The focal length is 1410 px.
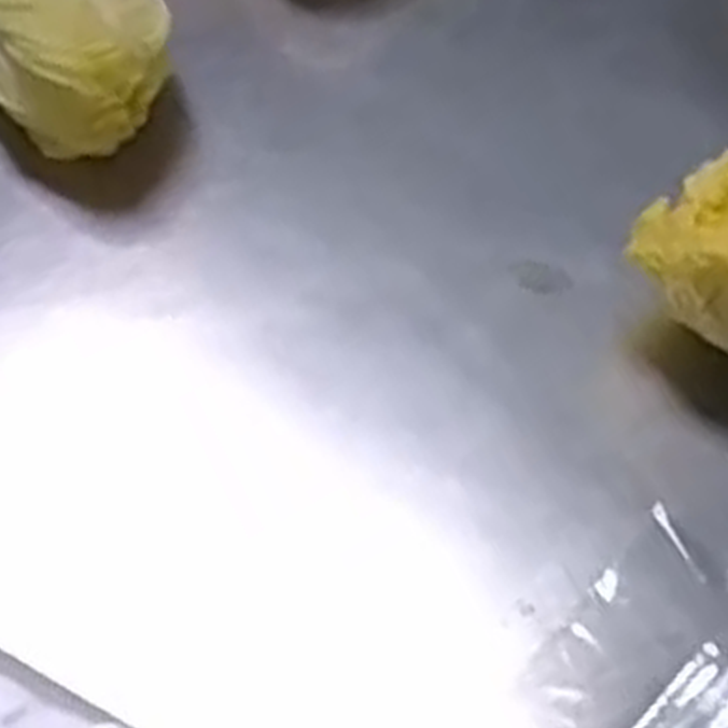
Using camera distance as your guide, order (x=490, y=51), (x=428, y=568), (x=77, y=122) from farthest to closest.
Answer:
(x=490, y=51) → (x=77, y=122) → (x=428, y=568)

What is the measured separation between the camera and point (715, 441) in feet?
1.87

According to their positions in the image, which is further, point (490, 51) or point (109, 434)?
point (490, 51)

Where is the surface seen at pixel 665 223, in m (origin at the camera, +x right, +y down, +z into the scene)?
(0.120, -0.056, 0.552)

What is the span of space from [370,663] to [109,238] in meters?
0.23

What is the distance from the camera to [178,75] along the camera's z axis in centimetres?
63.5

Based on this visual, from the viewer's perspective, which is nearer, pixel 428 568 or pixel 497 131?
pixel 428 568

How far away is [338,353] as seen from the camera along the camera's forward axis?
1.919 feet

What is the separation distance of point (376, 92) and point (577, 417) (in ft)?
0.63

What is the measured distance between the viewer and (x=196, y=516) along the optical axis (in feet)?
1.83

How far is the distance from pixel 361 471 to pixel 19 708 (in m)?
0.16

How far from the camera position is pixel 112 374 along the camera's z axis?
58.8 centimetres

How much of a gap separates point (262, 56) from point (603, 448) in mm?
258

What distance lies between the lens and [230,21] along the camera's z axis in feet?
2.28

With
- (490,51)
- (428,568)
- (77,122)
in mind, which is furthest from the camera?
(490,51)

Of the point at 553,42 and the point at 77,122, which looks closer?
the point at 77,122

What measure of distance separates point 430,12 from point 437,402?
23.2 cm

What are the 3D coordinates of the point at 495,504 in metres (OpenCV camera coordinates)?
(0.052, 0.055, 0.553)

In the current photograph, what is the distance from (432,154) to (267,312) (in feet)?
0.36

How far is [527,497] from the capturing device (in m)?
0.56

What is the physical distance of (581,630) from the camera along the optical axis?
0.52 meters

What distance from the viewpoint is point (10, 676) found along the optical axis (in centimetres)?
48.6

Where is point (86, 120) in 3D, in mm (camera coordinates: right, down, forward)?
(-118, -104, 599)
